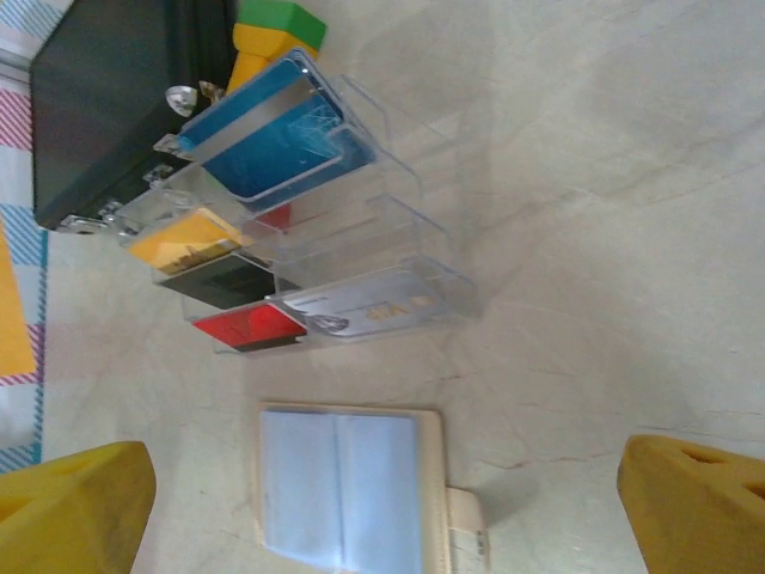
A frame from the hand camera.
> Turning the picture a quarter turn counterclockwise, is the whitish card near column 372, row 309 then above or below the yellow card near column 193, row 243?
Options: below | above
above
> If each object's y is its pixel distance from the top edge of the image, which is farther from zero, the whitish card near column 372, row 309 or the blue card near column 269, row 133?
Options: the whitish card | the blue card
the whitish card
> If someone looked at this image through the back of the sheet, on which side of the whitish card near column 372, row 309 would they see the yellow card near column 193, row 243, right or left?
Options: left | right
right
